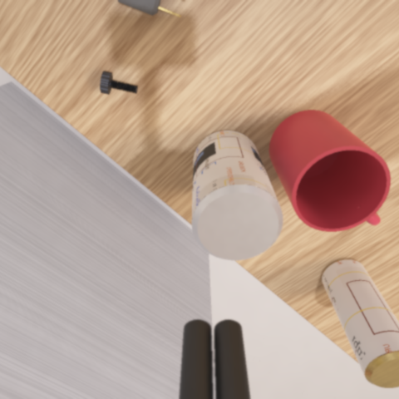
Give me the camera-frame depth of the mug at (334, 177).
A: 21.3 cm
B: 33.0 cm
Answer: B
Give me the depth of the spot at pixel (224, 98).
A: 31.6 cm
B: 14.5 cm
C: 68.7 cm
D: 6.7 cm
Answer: A
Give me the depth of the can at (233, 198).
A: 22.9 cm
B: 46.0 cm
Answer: A
